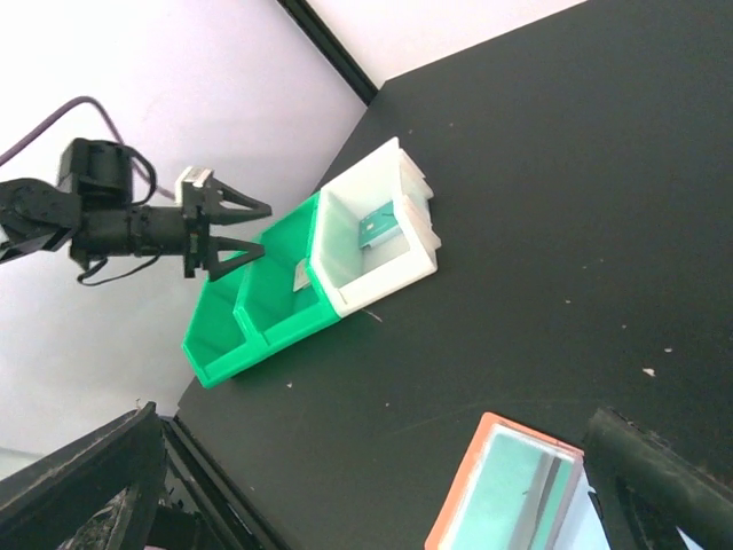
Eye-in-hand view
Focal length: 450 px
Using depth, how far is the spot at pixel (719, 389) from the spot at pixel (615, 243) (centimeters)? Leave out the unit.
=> 13.0
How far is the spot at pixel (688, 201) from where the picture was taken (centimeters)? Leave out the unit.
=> 32.3
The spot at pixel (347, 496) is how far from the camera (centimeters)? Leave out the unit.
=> 37.7
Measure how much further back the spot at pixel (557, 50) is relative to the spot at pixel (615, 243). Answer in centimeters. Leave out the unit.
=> 19.9
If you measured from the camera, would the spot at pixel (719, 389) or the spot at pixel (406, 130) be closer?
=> spot at pixel (719, 389)
